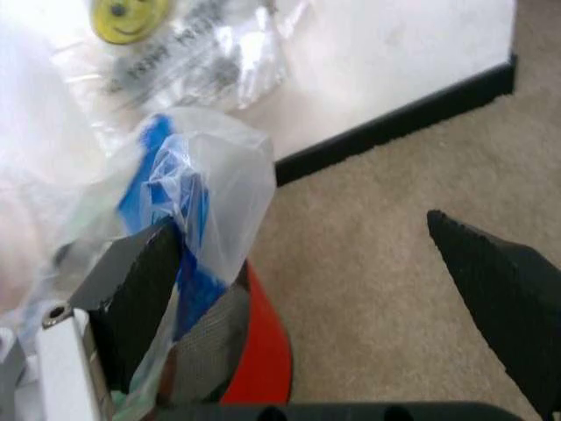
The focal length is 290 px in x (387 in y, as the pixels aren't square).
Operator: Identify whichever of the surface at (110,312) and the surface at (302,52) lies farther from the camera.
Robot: the surface at (302,52)
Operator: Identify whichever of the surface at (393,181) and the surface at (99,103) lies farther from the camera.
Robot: the surface at (393,181)
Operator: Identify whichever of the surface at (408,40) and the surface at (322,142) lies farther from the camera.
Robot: the surface at (322,142)
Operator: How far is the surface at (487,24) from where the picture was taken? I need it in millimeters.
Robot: 443mm
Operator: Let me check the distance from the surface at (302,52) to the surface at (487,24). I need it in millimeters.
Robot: 292mm
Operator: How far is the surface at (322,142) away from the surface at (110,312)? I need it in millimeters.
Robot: 536mm
